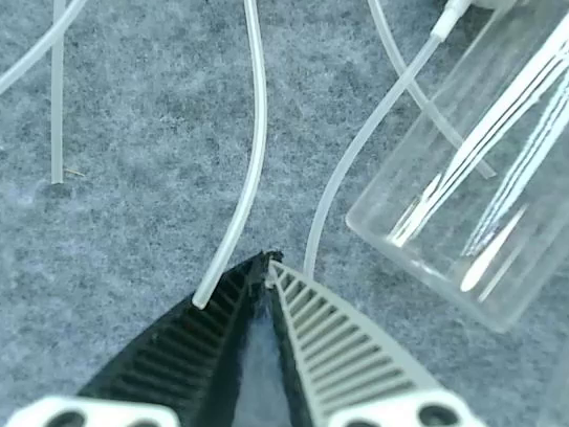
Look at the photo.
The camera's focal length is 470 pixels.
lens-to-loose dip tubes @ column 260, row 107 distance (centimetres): 13.5
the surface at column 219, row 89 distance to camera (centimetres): 13.6
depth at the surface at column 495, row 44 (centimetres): 12.8
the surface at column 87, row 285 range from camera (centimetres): 14.0
